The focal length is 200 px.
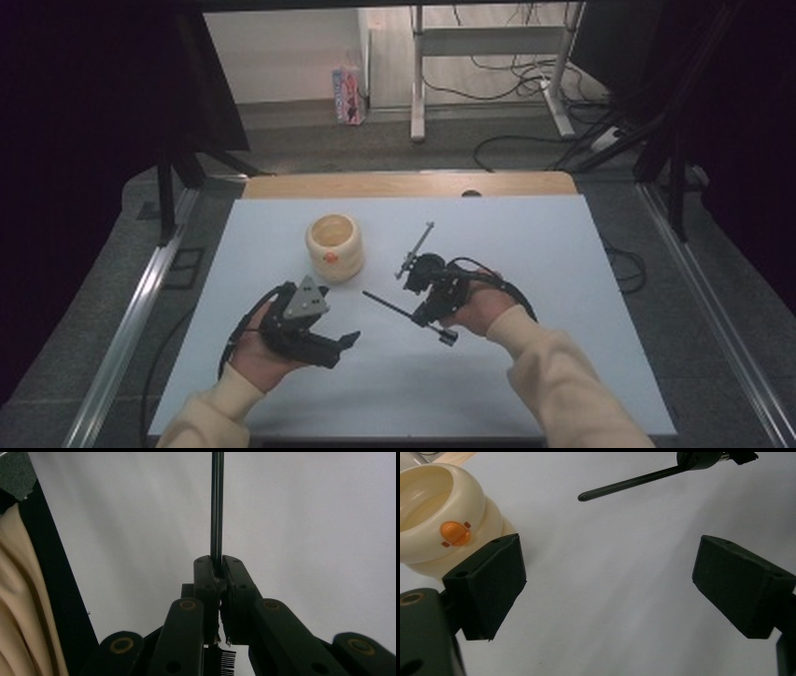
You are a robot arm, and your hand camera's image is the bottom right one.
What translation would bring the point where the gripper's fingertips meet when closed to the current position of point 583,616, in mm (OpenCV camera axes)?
(-19, 59, 101)

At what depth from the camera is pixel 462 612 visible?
0.07 metres

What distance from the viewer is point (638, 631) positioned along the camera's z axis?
0.645 feet

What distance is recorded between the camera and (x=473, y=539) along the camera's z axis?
0.616ft

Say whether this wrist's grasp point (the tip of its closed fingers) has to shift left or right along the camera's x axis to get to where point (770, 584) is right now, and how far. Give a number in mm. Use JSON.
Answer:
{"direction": "right", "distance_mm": 50}

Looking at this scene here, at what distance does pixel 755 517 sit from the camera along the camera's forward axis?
0.24 m

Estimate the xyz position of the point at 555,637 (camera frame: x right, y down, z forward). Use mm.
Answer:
(-42, 73, 202)

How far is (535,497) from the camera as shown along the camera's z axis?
0.29 m

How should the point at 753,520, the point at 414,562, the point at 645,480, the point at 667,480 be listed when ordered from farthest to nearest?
the point at 667,480 → the point at 753,520 → the point at 414,562 → the point at 645,480

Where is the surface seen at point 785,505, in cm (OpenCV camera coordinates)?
(22.6, -7.0, 24.3)

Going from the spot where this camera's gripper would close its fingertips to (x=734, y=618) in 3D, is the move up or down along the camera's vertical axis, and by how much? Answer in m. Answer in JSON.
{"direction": "down", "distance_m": 0.025}

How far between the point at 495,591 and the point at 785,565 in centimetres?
27.2

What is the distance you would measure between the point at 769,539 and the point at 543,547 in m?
0.26

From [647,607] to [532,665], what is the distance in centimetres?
12.5

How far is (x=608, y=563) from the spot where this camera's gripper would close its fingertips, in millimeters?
125

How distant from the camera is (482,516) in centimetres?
18.9

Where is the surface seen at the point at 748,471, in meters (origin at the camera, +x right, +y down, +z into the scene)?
(0.203, -0.124, 0.271)

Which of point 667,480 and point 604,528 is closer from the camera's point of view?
point 604,528

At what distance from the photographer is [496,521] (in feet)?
0.69

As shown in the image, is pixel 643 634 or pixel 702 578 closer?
pixel 702 578

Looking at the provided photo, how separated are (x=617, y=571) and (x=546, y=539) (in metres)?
0.10

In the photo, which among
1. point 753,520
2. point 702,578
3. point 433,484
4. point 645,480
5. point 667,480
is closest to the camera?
point 702,578

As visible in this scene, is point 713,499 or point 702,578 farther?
point 713,499

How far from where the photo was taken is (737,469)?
0.903 feet

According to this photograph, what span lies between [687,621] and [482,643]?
20.8 cm

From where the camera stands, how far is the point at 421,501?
0.677 ft

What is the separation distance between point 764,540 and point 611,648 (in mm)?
207
